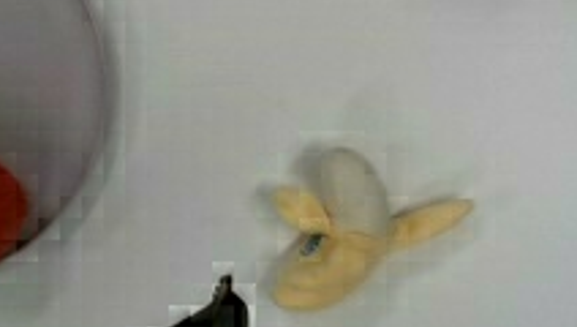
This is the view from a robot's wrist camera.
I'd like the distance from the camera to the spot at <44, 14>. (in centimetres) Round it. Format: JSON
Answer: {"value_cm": 50}
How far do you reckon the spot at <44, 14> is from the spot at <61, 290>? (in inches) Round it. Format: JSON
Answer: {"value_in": 6}
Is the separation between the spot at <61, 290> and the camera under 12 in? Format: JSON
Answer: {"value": false}
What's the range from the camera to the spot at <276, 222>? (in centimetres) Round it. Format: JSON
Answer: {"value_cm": 51}
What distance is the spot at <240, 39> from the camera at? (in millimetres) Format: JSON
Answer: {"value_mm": 515}
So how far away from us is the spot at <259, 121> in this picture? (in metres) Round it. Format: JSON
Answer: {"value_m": 0.51}
